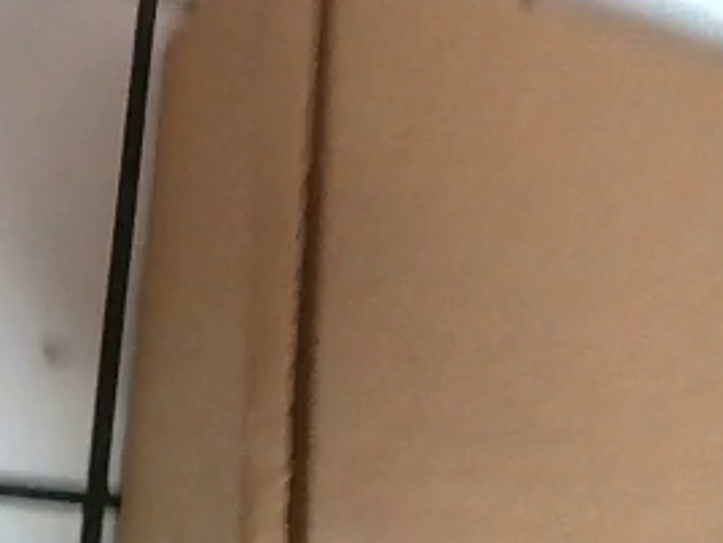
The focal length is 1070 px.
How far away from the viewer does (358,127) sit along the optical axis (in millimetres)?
166

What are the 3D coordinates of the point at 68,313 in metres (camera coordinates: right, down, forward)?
(-0.052, 0.008, 0.186)

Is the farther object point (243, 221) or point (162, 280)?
point (162, 280)

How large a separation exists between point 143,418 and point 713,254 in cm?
10.7

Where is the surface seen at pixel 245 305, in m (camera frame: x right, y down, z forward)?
(-0.017, 0.005, 0.156)

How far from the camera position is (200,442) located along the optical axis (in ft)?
0.532

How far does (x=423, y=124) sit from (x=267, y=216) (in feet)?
0.107

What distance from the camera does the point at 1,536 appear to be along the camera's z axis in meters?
0.173

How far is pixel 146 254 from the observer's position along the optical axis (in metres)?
0.196

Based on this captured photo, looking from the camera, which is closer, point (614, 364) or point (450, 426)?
point (450, 426)

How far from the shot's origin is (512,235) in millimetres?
180

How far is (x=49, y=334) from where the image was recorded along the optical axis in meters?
0.183

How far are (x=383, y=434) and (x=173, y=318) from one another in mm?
43

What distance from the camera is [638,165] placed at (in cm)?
19.9

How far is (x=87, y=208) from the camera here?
0.191 metres

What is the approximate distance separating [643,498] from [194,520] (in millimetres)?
75

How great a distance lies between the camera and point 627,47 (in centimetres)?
20.3

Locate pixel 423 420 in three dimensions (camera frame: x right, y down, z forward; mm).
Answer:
(9, 22, 164)

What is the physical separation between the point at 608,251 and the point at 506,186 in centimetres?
2.3

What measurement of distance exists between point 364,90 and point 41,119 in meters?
0.063
